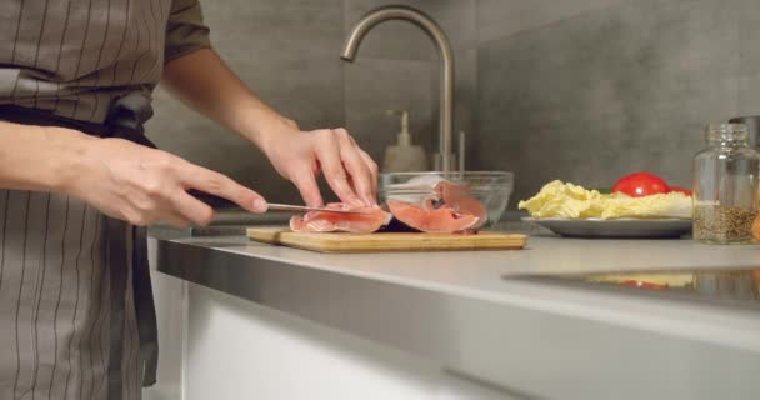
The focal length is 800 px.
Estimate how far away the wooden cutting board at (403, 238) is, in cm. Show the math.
Edge pixels: (248, 238), (527, 244)
Physical size ≈ 24.1 cm
Size in pixels = √((527 - 248)² + (244 - 238)²) = 279 px
Depth = focal length × physical size / size in pixels = 800 × 24.1 / 279 = 69.1 cm
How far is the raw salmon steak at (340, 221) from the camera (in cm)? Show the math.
Edge pixels: (292, 216), (391, 220)
Physical size ≈ 9.4 cm
Size in pixels = √((391 - 292)² + (220 - 216)²) = 99 px
Depth = focal length × physical size / size in pixels = 800 × 9.4 / 99 = 76.0 cm
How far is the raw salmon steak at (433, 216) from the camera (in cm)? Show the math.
Edge pixels: (387, 208), (479, 218)
Physical size ≈ 8.9 cm
Size in pixels = √((479 - 387)² + (218 - 208)²) = 93 px
Depth = focal length × physical size / size in pixels = 800 × 8.9 / 93 = 76.6 cm
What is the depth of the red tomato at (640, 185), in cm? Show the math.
Edge pixels: (611, 191), (667, 183)
Physical size ≈ 7.1 cm
Size in pixels = √((667 - 611)² + (191 - 183)²) = 57 px
Depth = focal length × physical size / size in pixels = 800 × 7.1 / 57 = 99.6 cm
